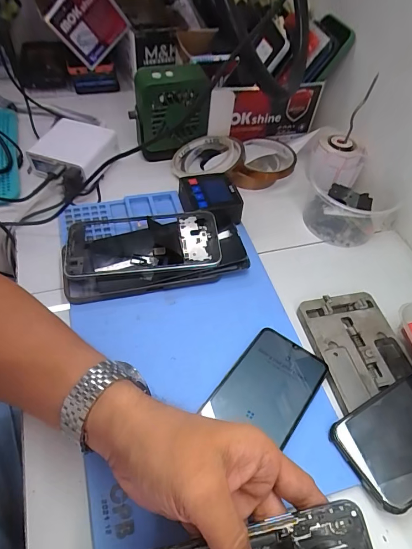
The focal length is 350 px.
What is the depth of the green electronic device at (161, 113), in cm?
48.9
